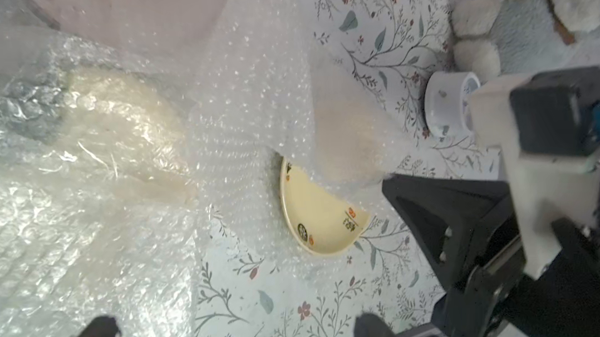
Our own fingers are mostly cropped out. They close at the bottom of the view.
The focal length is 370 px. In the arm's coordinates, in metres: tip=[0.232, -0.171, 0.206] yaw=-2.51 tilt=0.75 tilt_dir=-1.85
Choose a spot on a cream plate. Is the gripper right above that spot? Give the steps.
Cream plate: pixel (328, 223)
Where the gripper would land: (85, 202)
Gap right in the image: about 0.251 m
Gap up in the image: about -0.065 m
Image right, in the arm's axes = (cos(yaw), sin(yaw)) = (cos(-2.51), sin(-2.51)) = (-0.807, -0.590)
Image up, in the arm's axes = (-sin(yaw), cos(yaw)) = (0.590, -0.807)
Move = gap right * image right + gap up * image up = 0.251 * (-0.807, -0.590) + (-0.065) * (0.590, -0.807) = (-0.241, -0.096) m
New position = tip + move = (0.232, -0.171) + (-0.241, -0.096) = (-0.009, -0.267) m
Length of the move = sqrt((-0.241)^2 + (-0.096)^2) = 0.259 m
Lined up (within 0.02 m)? 0.259 >= 0.02, so no
